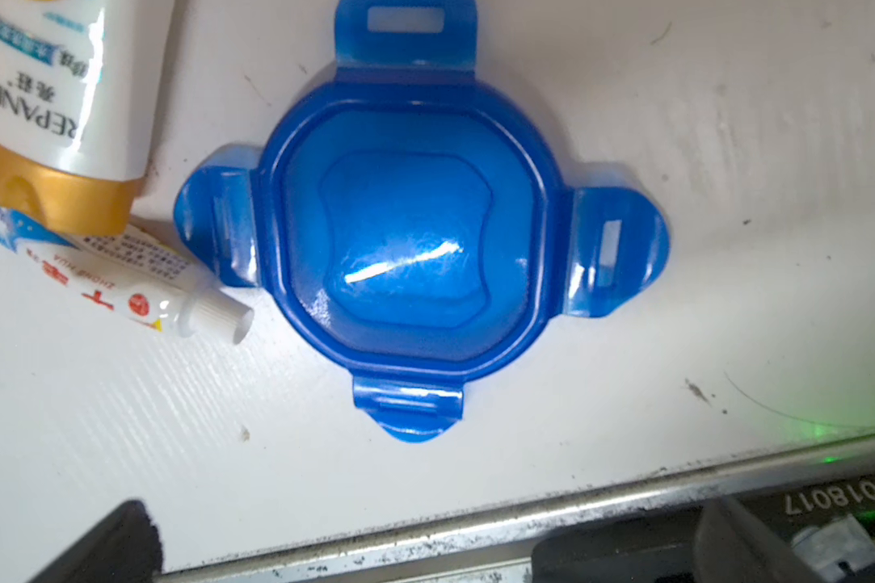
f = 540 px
I'm the arm. In my wrist camera, how far is the blue lid above or below where I'm pointing, in inches?
0.9 inches up
Would you need to slide right to line up with the small toothpaste tube located at [128, 275]? (yes/no)
no
Is the small toothpaste tube located at [128, 275] still farther away than 1.7 inches along the line the tool tip is pointing? (yes/no)
yes
how much further forward from the gripper tips to the blue lid
Report lengths in inches.
2.6 inches
